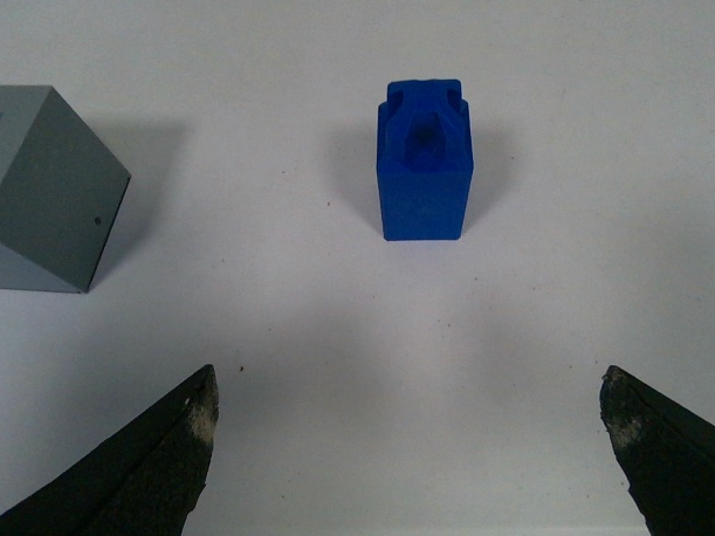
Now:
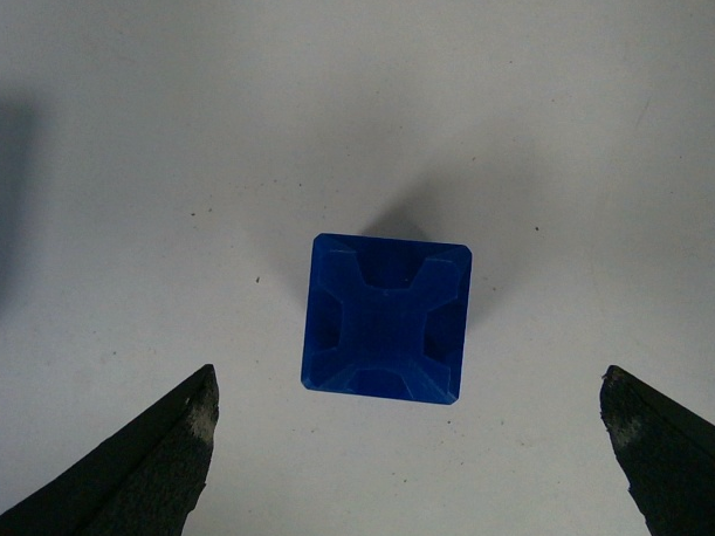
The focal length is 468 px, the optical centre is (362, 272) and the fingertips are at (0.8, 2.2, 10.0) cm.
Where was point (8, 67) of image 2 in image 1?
[170, 111]
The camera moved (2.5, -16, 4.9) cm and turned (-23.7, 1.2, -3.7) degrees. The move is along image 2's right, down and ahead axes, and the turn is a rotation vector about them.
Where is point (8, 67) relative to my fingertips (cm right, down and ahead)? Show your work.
Match in image 1: (170, 111)
Lens distortion: small
With the camera's turn undone = (170, 111) rotated by (23.7, -1.2, 3.7) degrees = (121, -182)
Parallax in y = -182 - 67 = -249 px
Pixels from centre = -182 - 272 = -454 px
Depth = (focal length * move down - pixels from centre * move ahead) / parallax = (468 * (-16) - (-454) * 4.9) / (-249) = (-7488 - (-2224.6)) / (-249) = -5263.4 / (-249) = 21.1 cm
Right of the camera ~ -16.1 cm
Down from the camera ~ -9.4 cm
Offset = (right, down, depth) - fingertips = (-16.1, -9.4, 21.1) - (0.8, 2.2, 10.0) = (-16.9, -11.6, 11.1) cm
Between the fingers? no
